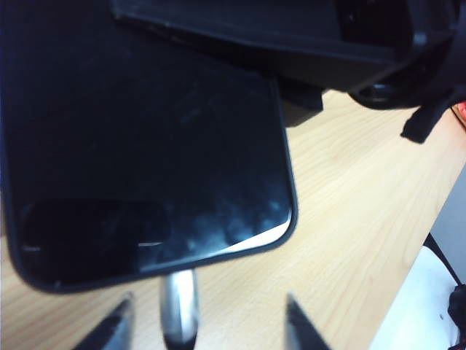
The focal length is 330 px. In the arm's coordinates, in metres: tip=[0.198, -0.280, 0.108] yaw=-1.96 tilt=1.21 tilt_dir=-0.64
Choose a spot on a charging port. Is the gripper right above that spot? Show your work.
Charging port: pixel (171, 267)
Where the gripper would land: (206, 308)
Gap right in the picture ≈ -0.014 m
Gap up in the picture ≈ 0.008 m
Picture right, in the arm's axes = (cos(yaw), sin(yaw)) = (cos(-1.96), sin(-1.96)) = (-0.379, -0.925)
Picture up, in the arm's axes = (-sin(yaw), cos(yaw)) = (0.925, -0.379)
Move = gap right × picture right + gap up × picture up = -0.014 × (-0.379, -0.925) + 0.008 × (0.925, -0.379) = (0.013, 0.010) m
Goal = tip + move = (0.198, -0.280) + (0.013, 0.010) = (0.211, -0.270) m
Length of the move = √(0.013² + 0.010²) = 0.016 m
Lined up (within 0.02 m)? 0.016 < 0.02, so yes
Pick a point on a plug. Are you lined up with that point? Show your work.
Plug: pixel (180, 307)
Where the gripper would land: (206, 308)
Gap right in the picture ≈ -0.008 m
Gap up in the picture ≈ -0.001 m
Picture right, in the arm's axes = (cos(yaw), sin(yaw)) = (cos(-1.96), sin(-1.96)) = (-0.379, -0.925)
Picture up, in the arm's axes = (-sin(yaw), cos(yaw)) = (0.925, -0.379)
Move = gap right × picture right + gap up × picture up = -0.008 × (-0.379, -0.925) + (-0.001) × (0.925, -0.379) = (0.002, 0.008) m
Goal = tip + move = (0.198, -0.280) + (0.002, 0.008) = (0.200, -0.272) m
Length of the move = √(0.002² + 0.008²) = 0.008 m
Lined up (within 0.02 m)? 0.008 < 0.02, so yes
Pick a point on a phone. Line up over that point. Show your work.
Phone: pixel (146, 138)
Where the gripper would land: (206, 308)
Gap right in the picture ≈ -0.032 m
Gap up in the picture ≈ 0.038 m
Picture right, in the arm's axes = (cos(yaw), sin(yaw)) = (cos(-1.96), sin(-1.96)) = (-0.379, -0.925)
Picture up, in the arm's axes = (-sin(yaw), cos(yaw)) = (0.925, -0.379)
Move = gap right × picture right + gap up × picture up = -0.032 × (-0.379, -0.925) + 0.038 × (0.925, -0.379) = (0.047, 0.015) m
Goal = tip + move = (0.198, -0.280) + (0.047, 0.015) = (0.245, -0.265) m
Length of the move = √(0.047² + 0.015²) = 0.049 m
Lined up to begin with (within 0.02 m)? 0.049 ≥ 0.02, so no
